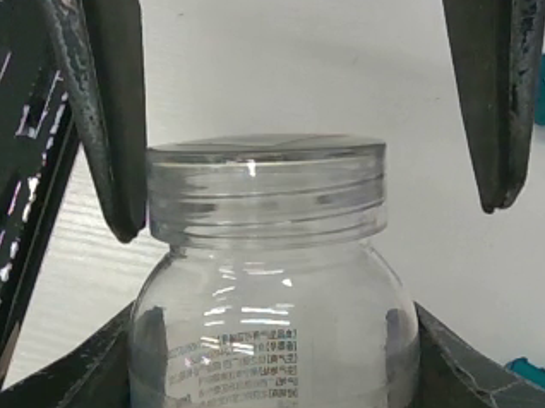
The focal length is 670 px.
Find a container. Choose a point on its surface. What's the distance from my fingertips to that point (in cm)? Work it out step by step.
Where the fingertips would meet: pixel (279, 312), depth ≈ 14.9 cm
Container: pixel (275, 372), depth ≈ 9.3 cm
Ahead = object depth - fingertip depth = 9.3 - 14.9 = -5.6 cm
Right of the fingertips ≈ 0.0 cm
Down from the fingertips ≈ 0.2 cm
Total distance = √(ahead² + right² + down²) = √((-5.6)² + 0.0² + 0.2²) = 5.6 cm
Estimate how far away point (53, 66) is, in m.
0.375
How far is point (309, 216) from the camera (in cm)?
9.4
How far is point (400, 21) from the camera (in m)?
0.405
